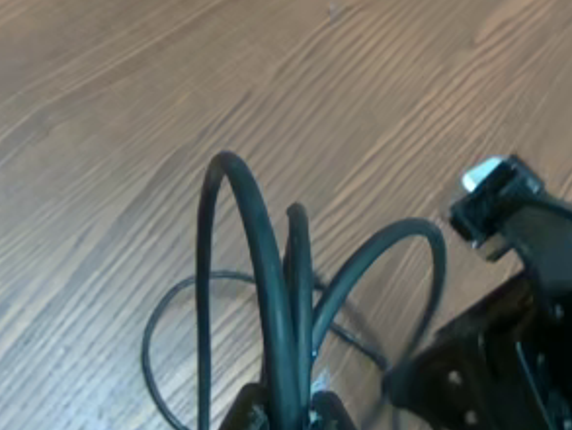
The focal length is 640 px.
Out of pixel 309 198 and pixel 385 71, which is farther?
pixel 385 71

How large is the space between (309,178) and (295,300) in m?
0.457

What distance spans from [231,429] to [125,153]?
18.22 inches

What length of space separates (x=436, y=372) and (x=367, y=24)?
43.7 centimetres

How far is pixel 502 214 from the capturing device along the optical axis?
0.289m

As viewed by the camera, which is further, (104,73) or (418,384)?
(104,73)

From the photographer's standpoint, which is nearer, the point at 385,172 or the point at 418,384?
the point at 418,384

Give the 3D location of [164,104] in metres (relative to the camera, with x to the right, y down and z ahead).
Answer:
(-0.104, -0.095, 0.548)

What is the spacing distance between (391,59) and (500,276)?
0.244m

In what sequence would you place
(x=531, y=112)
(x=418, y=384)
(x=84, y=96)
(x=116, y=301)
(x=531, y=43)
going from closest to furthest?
1. (x=418, y=384)
2. (x=116, y=301)
3. (x=84, y=96)
4. (x=531, y=112)
5. (x=531, y=43)

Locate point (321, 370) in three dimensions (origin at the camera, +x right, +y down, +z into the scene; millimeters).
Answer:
(27, 116, 481)

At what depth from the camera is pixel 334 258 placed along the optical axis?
525 millimetres

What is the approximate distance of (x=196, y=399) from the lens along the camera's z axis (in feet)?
1.468

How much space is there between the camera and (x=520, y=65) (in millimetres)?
695

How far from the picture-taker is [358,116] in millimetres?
599

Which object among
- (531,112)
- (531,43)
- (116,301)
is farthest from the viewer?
(531,43)

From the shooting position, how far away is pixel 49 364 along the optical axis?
0.433 meters

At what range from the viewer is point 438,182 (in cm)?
58.9

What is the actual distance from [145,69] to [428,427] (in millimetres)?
378

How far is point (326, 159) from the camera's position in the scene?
0.567 meters

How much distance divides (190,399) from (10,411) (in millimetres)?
115

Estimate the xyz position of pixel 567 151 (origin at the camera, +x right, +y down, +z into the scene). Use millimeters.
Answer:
(294, -66, 653)

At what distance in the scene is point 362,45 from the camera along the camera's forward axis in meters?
0.642
